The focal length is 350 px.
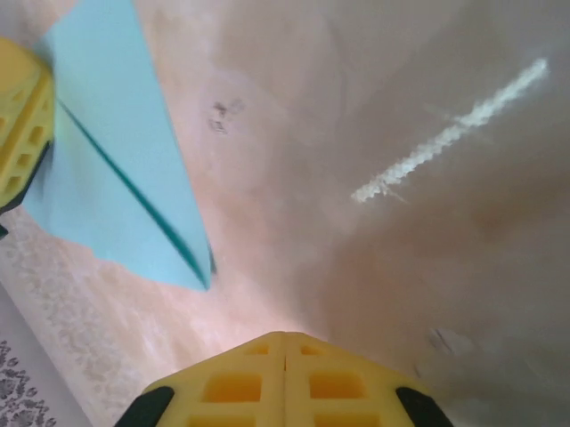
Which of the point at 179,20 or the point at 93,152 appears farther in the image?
the point at 93,152

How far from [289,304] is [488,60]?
0.07 m

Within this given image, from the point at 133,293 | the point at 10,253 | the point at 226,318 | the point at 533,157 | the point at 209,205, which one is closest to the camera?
the point at 533,157

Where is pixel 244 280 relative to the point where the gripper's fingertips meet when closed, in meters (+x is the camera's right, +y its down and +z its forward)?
(-0.013, -0.016, 0.016)

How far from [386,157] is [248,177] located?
0.04 m

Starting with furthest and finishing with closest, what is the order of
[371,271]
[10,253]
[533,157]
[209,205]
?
1. [10,253]
2. [209,205]
3. [371,271]
4. [533,157]

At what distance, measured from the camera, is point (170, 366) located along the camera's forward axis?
18.6 cm

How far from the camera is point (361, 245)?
76 mm

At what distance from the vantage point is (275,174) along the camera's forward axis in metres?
0.08

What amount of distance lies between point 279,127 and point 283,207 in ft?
0.06

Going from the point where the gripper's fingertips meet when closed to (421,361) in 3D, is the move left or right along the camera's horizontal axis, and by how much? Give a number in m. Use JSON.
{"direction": "right", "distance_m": 0.030}

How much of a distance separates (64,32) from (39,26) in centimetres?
2.0

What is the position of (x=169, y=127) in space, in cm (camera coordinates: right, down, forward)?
(-3.4, -2.6, 10.3)

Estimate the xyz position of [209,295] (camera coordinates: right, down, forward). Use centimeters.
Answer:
(-2.8, 2.9, 12.7)

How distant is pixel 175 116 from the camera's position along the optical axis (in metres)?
0.10

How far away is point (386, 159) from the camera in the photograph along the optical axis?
0.06 meters

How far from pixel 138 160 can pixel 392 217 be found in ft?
0.30

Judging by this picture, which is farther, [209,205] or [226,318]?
[226,318]

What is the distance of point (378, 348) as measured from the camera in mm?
84

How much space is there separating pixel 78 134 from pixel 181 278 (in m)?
0.07

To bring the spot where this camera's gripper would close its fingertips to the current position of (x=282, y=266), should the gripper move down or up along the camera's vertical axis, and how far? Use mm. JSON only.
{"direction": "up", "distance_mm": 22}

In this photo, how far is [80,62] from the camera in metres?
0.12

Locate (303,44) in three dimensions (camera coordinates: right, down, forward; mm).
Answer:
(3, -33, 66)

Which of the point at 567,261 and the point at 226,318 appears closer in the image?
the point at 567,261

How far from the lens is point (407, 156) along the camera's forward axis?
0.202ft

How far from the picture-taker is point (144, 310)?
6.95 inches

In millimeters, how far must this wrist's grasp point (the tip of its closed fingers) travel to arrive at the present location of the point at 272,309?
15
